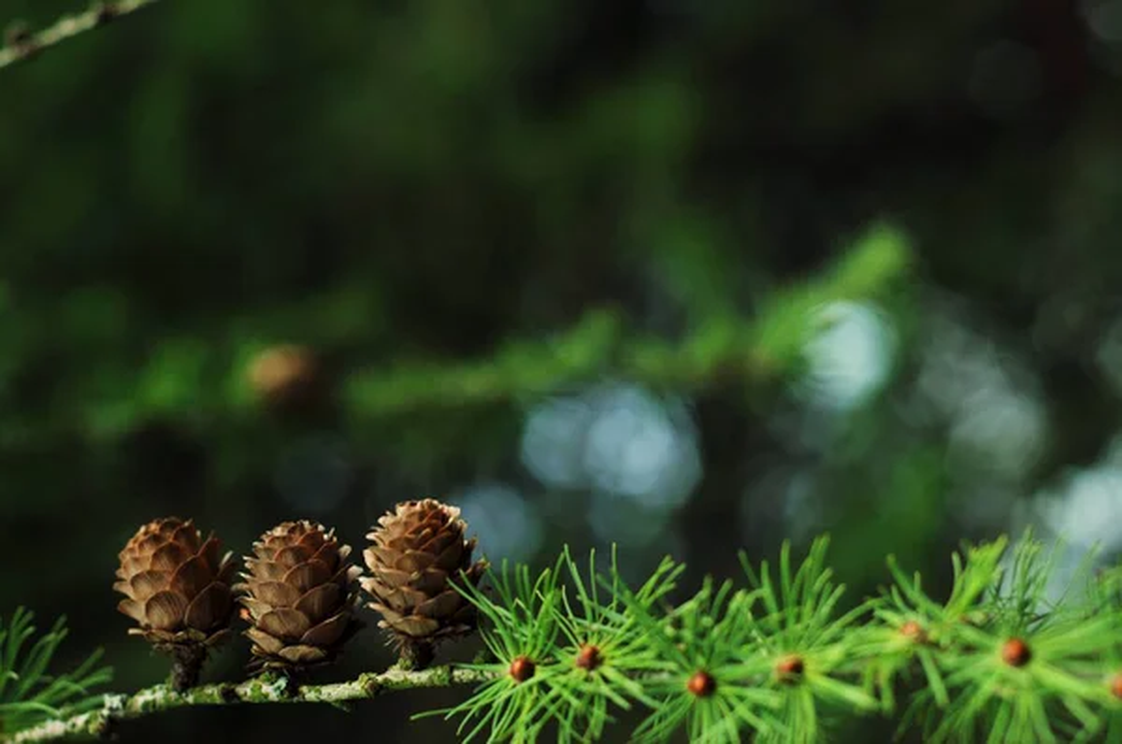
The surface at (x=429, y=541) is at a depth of 331 millimetres.
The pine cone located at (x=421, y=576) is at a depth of 330 millimetres.
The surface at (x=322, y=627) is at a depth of 328 millimetres.
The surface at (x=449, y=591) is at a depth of 331 millimetres.
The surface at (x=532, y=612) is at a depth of 329 millimetres.
